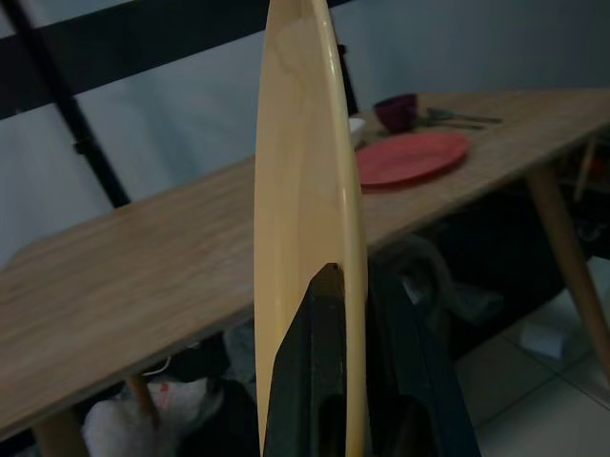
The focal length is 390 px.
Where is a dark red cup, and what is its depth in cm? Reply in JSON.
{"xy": [394, 111], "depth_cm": 79.2}
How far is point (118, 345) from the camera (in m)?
0.379
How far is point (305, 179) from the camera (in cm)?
16.3
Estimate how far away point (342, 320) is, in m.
0.076
